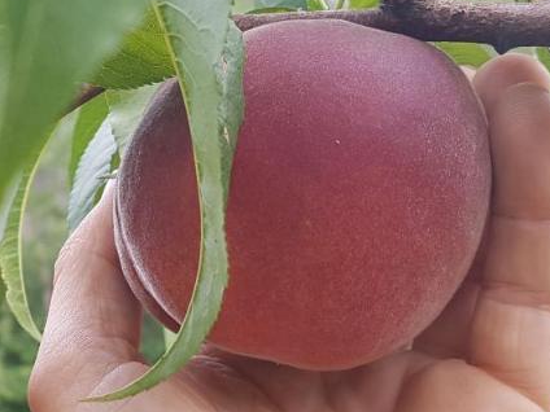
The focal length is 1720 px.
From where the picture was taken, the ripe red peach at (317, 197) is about 33.0 centimeters away.
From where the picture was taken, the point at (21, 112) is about 17.4 centimeters away.
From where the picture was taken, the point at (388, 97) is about 33.3 centimeters away.
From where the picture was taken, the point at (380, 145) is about 33.1 centimeters away.
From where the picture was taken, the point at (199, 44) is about 23.8 centimeters away.
